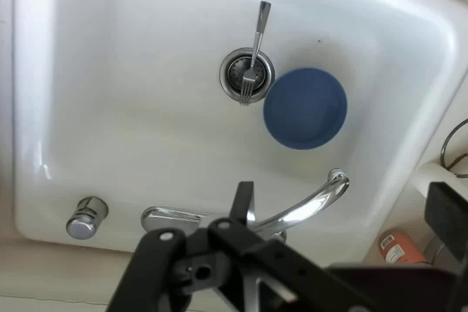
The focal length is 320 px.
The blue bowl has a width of 17.0 centimeters.
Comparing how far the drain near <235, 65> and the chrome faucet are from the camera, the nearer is the chrome faucet.
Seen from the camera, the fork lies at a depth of 66.9 centimeters.
